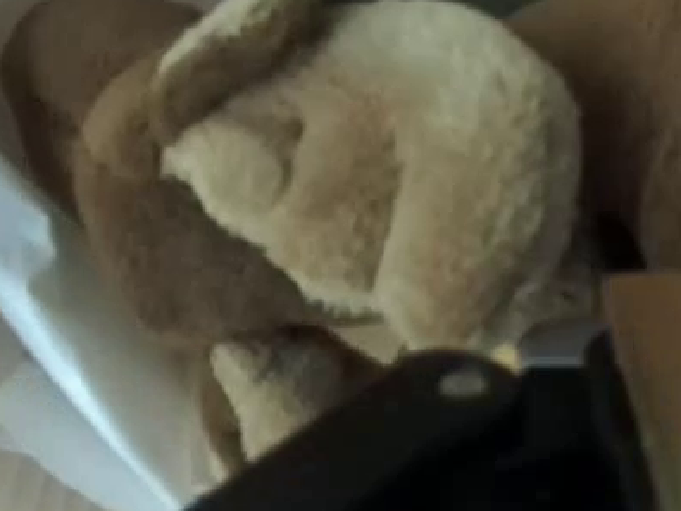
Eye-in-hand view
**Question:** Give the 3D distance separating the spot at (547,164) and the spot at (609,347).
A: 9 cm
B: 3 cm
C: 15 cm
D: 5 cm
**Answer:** B

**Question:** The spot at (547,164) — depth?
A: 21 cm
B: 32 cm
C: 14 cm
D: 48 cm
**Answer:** C

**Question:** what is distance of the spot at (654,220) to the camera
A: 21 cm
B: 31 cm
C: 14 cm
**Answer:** C

